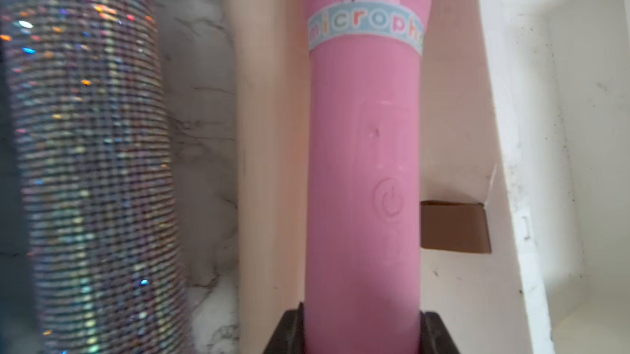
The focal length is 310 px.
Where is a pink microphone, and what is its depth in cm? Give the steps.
Position in the image: (362, 156)
Edges: (309, 145), (419, 145)
Span in pixels = 419 - 309 = 110 px
Actual span ≈ 2.9 cm
Distance from the camera = focal length · actual span / span in pixels = 310 · 2.9 / 110 = 8.2 cm
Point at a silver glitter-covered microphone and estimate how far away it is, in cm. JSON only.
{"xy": [92, 156], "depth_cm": 9.0}
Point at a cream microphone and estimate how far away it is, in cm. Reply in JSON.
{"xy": [266, 108], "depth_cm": 11.8}
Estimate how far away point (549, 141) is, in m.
0.236
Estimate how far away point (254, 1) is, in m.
0.112
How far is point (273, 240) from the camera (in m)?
0.118
